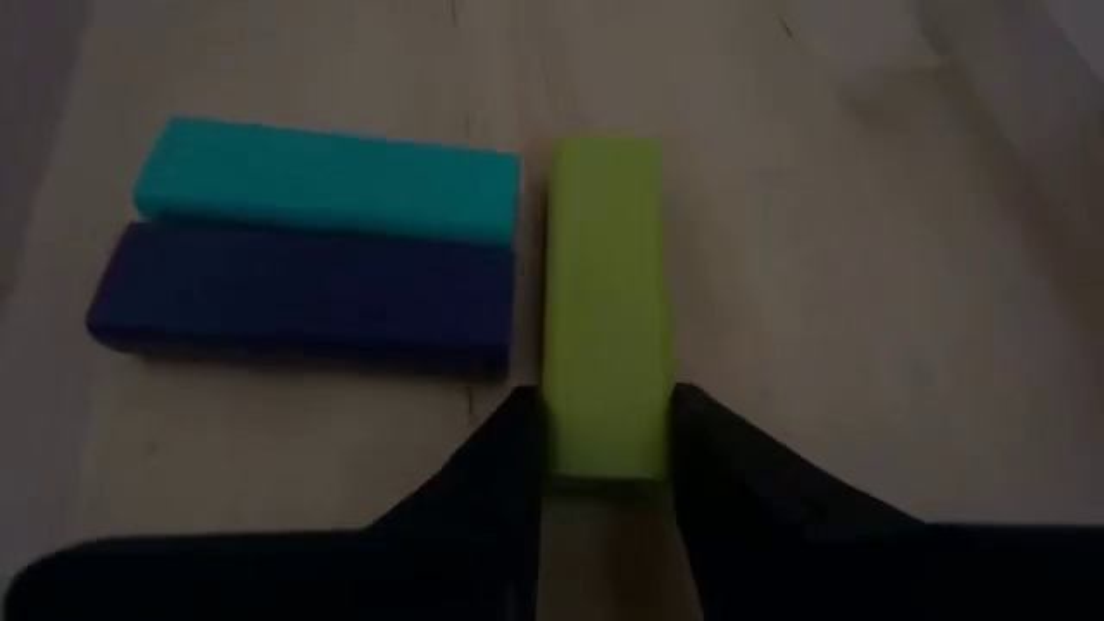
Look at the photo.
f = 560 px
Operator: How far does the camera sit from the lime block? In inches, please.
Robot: Estimated at 4.1 inches.
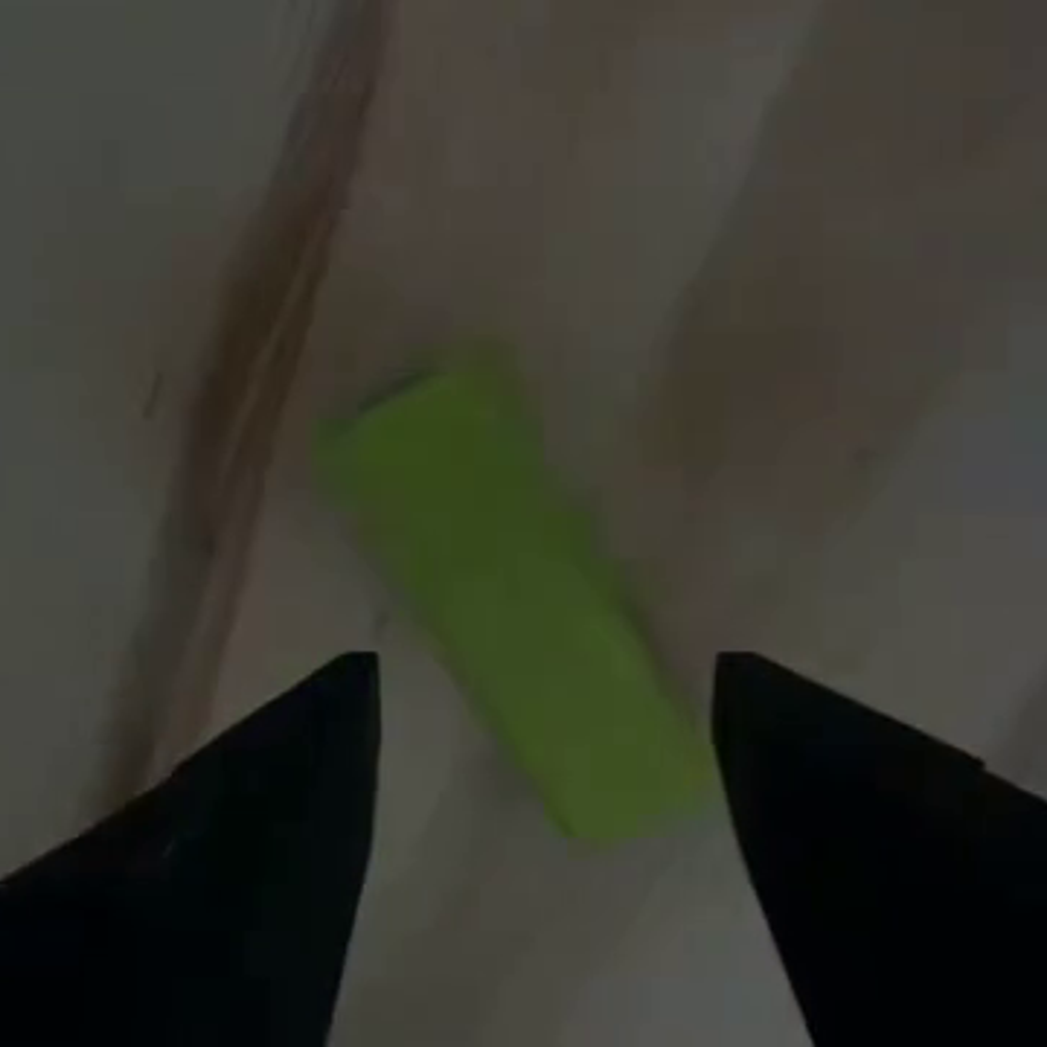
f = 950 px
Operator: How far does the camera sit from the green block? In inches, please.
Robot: Estimated at 5.2 inches.
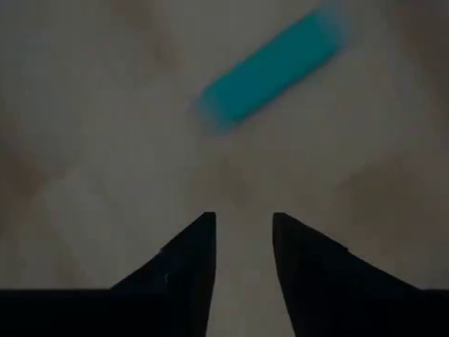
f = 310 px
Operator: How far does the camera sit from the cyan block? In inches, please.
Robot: Estimated at 6.3 inches.
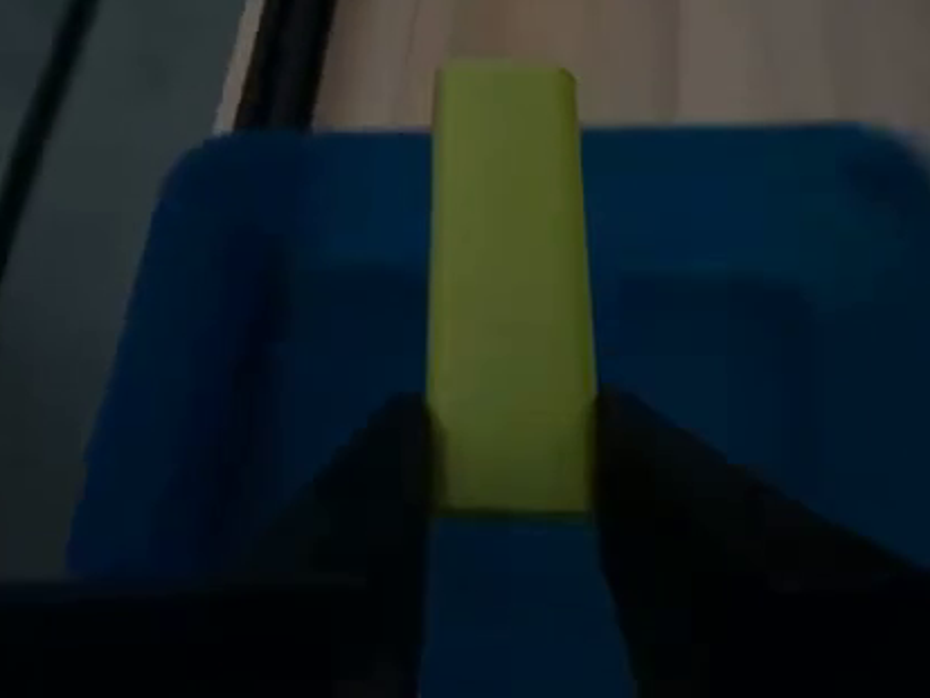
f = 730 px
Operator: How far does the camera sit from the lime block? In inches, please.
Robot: Estimated at 4.1 inches.
